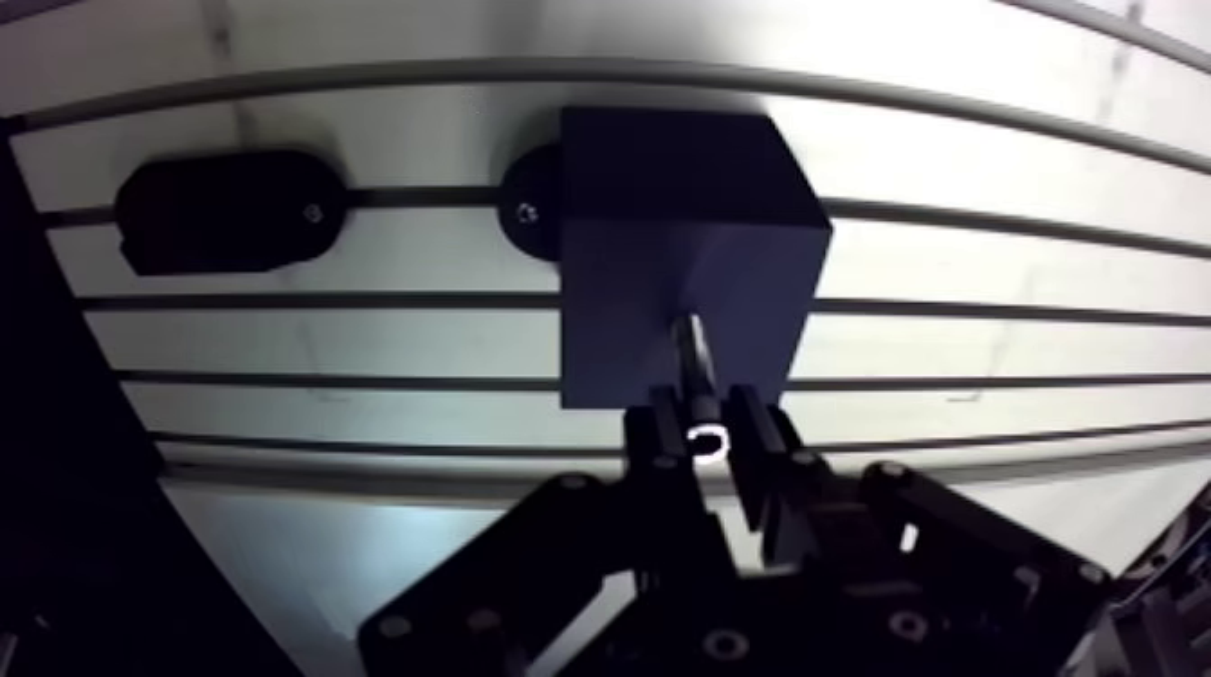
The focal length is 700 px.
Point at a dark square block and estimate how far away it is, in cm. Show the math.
Location: (678, 234)
Endpoints: (557, 257), (826, 257)
Apparent span = 826 − 557 = 269 px
True span ≈ 7.5 cm
Distance = focal length × true span / apparent span = 700 × 7.5 / 269 = 19.5 cm
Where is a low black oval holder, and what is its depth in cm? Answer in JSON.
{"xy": [224, 213], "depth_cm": 23.2}
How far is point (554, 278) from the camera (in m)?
0.280
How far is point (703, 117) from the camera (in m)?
0.223
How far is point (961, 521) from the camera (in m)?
0.112
